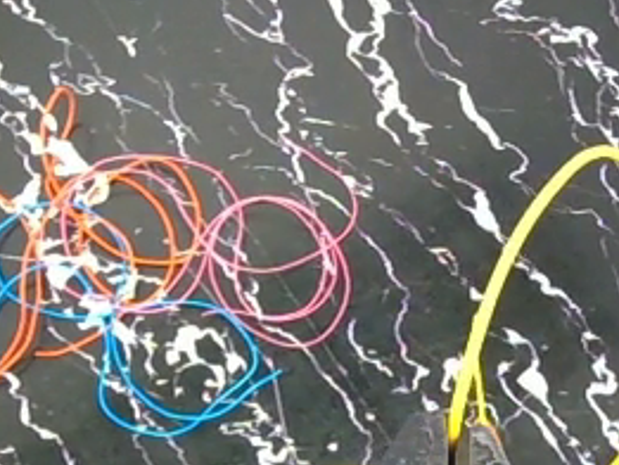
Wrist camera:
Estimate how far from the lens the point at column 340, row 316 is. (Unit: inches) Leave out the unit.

21.4

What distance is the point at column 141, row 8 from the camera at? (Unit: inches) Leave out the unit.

24.6

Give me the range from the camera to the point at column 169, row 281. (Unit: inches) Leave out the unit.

21.8

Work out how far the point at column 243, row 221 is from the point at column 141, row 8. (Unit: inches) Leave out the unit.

6.3

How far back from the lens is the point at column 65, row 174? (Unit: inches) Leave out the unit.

22.9

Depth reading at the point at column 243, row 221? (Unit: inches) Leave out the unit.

22.3

